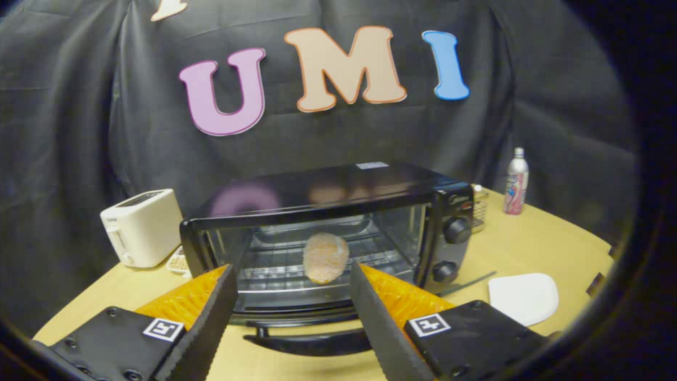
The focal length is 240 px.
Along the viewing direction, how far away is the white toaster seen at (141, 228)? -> 0.361 meters.
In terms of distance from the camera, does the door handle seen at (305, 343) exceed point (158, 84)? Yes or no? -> No.
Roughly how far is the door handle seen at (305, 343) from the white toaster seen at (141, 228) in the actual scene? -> 0.412 meters.
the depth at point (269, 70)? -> 0.618 meters.
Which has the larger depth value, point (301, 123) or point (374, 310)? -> Point (301, 123).
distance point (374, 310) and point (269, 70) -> 0.746 meters.
